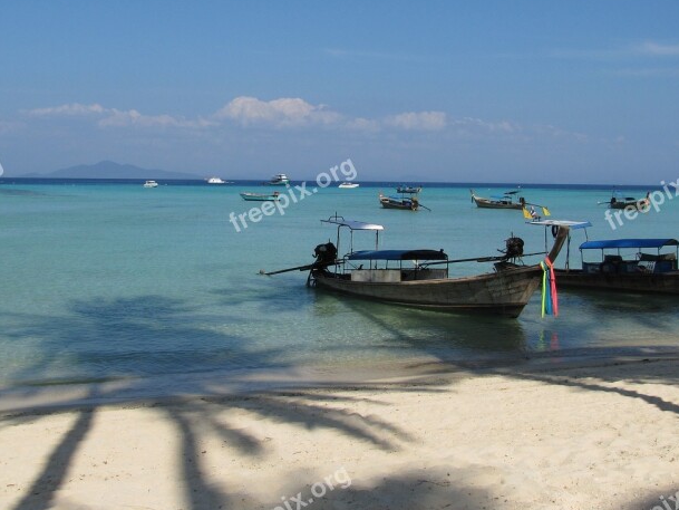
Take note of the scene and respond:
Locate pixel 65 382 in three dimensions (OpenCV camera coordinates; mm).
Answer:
(-4910, 2275, 12626)

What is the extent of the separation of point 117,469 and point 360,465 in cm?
251

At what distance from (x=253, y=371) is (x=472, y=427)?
6051mm

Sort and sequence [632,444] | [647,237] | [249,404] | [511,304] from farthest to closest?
[647,237], [511,304], [249,404], [632,444]

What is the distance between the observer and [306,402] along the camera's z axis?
10.2 m

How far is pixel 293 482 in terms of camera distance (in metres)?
6.78

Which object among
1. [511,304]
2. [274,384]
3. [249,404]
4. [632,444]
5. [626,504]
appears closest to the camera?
[626,504]

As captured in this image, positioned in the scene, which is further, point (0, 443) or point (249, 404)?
point (249, 404)

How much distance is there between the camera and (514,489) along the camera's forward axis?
6335 millimetres

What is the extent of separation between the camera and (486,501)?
607 cm

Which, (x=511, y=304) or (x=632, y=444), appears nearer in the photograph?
(x=632, y=444)

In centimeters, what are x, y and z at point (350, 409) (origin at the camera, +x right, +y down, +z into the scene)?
(15, 208, 969)

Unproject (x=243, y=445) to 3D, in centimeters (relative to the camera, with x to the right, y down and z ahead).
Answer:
(-109, 215, 806)

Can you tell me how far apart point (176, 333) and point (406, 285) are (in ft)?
21.1

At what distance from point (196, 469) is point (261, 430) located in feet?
4.98

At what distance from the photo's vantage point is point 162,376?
42.6ft

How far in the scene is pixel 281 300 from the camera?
21555mm

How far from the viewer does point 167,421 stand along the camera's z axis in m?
9.32

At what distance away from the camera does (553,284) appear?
15971 millimetres

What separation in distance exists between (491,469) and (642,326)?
42.6ft

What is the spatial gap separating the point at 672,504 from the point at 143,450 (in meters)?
5.34

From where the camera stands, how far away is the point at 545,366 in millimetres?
13447
